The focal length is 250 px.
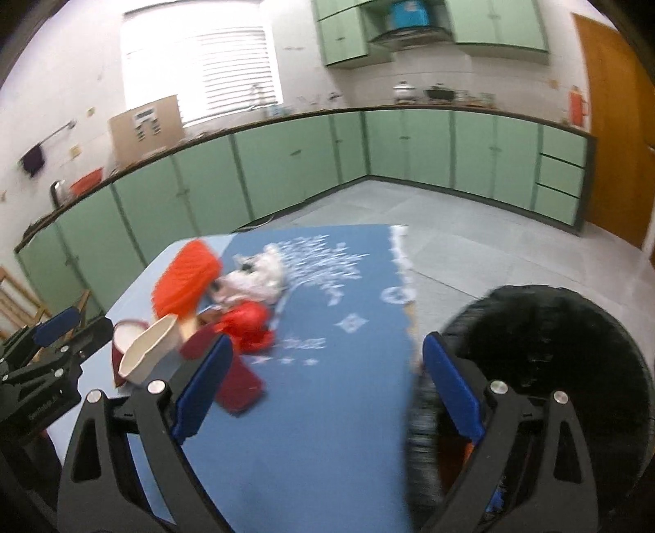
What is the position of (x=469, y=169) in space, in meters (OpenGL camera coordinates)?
(1.121, 0.782, -1.657)

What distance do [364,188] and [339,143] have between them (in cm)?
48.5

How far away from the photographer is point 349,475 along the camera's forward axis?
143 mm

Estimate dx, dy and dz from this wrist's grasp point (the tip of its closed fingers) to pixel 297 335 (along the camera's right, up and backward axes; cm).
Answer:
(-3.6, -4.1, -14.8)

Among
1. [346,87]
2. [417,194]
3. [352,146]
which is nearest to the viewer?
[417,194]

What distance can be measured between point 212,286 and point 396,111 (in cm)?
223.1

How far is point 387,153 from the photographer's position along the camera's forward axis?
85.66 inches

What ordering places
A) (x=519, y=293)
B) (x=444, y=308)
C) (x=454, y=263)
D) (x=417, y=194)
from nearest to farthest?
1. (x=519, y=293)
2. (x=444, y=308)
3. (x=454, y=263)
4. (x=417, y=194)

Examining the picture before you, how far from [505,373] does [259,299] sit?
1.138 ft

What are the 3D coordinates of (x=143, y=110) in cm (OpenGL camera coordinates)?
(-125.4, 106.3, -108.3)

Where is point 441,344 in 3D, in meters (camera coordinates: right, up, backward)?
(0.047, -0.032, -0.095)

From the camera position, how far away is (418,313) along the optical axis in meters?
0.94

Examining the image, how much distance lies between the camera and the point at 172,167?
1.26 m

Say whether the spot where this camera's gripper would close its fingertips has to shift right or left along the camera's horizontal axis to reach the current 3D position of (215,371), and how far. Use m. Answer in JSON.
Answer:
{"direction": "left", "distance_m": 0.046}

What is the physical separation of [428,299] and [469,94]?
67.82 inches

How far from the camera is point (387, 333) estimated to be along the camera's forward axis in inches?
10.11

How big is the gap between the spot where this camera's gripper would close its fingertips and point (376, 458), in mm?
120

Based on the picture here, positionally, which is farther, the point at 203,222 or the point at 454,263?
the point at 203,222

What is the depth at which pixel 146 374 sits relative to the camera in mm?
172

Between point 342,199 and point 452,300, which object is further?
point 342,199

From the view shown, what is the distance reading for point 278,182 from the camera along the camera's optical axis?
1.82m

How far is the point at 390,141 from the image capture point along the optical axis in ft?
6.81

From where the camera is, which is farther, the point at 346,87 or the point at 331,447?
the point at 346,87

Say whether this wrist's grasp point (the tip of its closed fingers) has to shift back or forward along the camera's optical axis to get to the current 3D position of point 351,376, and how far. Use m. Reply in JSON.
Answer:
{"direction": "forward", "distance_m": 0.093}

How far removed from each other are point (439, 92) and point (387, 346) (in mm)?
2268

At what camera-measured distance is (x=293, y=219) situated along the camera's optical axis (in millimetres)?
1862

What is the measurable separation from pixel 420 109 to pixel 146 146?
2105 mm
